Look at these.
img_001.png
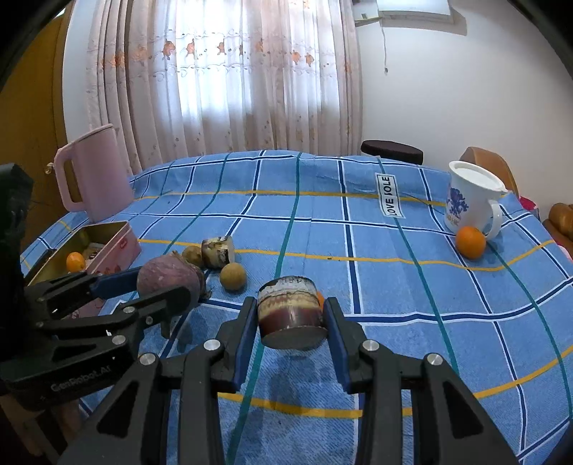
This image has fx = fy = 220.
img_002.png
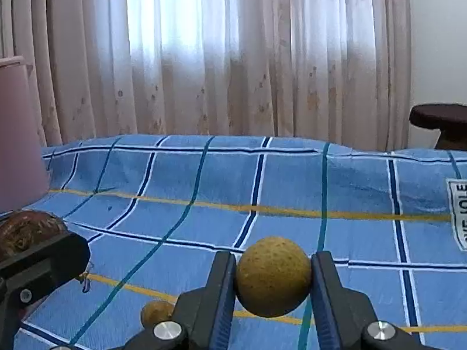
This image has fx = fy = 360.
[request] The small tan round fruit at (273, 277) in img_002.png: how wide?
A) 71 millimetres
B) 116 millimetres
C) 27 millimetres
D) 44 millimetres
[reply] C
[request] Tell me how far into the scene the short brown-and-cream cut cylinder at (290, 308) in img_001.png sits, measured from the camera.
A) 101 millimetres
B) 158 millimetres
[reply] A
